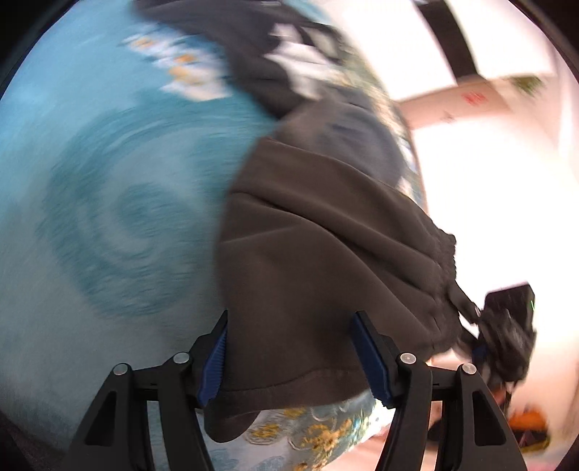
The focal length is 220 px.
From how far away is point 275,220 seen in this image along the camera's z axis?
0.149 meters

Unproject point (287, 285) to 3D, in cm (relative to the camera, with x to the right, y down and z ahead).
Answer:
(-0.3, 1.9, 13.7)

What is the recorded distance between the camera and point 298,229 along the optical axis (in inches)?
5.65

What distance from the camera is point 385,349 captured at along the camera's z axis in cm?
8.5

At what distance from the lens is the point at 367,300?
140 mm

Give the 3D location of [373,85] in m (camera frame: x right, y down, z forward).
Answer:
(0.422, -0.869, 0.847)

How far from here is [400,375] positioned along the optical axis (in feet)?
0.231

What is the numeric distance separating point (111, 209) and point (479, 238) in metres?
2.176

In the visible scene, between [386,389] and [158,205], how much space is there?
169mm

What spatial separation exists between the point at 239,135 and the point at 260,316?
6.86 inches

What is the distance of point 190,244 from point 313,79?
0.372 meters

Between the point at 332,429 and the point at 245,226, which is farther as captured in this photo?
the point at 332,429

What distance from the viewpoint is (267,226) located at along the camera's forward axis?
0.149 m

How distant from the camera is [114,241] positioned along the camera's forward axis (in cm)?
11.0

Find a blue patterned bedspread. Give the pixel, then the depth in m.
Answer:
(109, 181), 0.108 m

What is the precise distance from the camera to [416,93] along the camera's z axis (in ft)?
4.134

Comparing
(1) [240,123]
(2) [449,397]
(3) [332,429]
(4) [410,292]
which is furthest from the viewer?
(3) [332,429]
